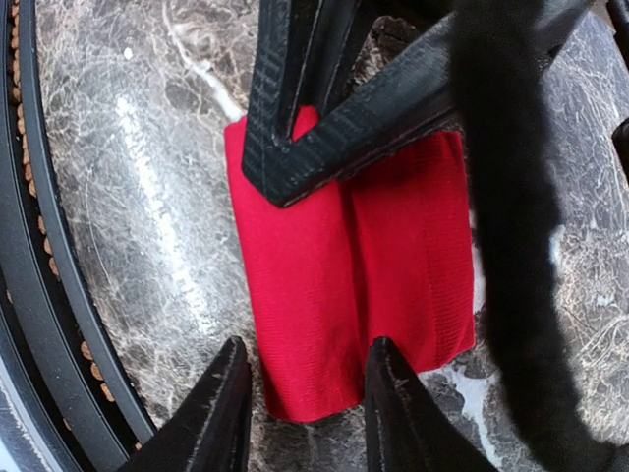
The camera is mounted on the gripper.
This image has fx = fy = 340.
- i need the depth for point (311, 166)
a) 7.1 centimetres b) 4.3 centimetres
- a) 7.1 centimetres
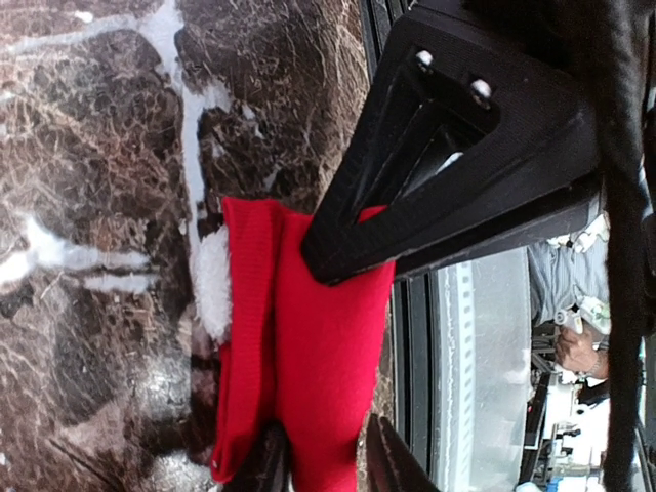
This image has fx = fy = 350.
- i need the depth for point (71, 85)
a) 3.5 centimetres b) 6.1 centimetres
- b) 6.1 centimetres
